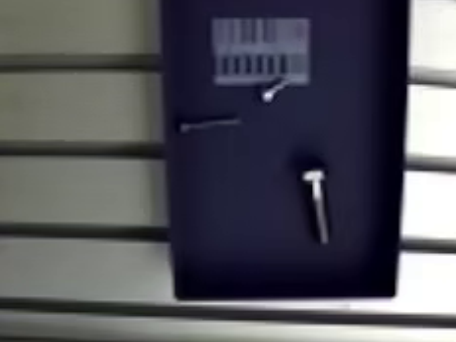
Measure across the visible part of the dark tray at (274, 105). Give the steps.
Real size ≈ 12.8 cm
Edges: (164, 105), (405, 105)
Size in pixels = 405 - 164 = 241 px
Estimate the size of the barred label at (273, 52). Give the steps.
Real size ≈ 5.0 cm
Edges: (213, 52), (307, 52)
Size in pixels = 307 - 213 = 94 px
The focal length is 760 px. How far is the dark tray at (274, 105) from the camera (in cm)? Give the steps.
Distance = focal length × real size / size in pixels = 760 × 12.8 / 241 = 40.4 cm
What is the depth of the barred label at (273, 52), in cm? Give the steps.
Distance = focal length × real size / size in pixels = 760 × 5.0 / 94 = 40.4 cm
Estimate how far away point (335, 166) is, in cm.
41.5
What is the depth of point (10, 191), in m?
0.424
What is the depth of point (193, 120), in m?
0.402
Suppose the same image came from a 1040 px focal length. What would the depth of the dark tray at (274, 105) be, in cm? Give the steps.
Distance = focal length × real size / size in pixels = 1040 × 12.8 / 241 = 55.2 cm
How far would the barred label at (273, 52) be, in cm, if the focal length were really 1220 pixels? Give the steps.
Distance = focal length × real size / size in pixels = 1220 × 5.0 / 94 = 64.9 cm
